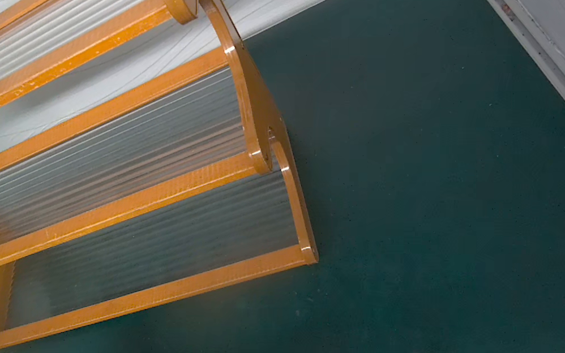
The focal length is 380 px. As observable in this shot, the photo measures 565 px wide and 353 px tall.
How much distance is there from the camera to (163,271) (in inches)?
19.07

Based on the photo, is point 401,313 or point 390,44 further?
point 390,44

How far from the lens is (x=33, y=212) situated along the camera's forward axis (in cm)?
39.1

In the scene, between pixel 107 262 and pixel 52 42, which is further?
pixel 107 262

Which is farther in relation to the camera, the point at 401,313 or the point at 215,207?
the point at 215,207

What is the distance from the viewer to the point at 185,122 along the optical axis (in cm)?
38.7

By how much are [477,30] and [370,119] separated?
6.49 inches

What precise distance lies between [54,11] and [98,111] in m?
0.144

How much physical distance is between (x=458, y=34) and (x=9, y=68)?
0.507 metres

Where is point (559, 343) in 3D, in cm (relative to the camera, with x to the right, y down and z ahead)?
(22.4, 13.0, 36.5)

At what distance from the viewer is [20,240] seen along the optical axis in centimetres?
36.6

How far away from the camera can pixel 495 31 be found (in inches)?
19.96

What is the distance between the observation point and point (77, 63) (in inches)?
9.67

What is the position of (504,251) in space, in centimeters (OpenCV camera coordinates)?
(20.4, 6.6, 40.4)

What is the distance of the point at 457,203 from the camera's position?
0.433 metres

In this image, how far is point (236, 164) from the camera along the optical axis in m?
0.334

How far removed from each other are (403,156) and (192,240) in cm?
27.4
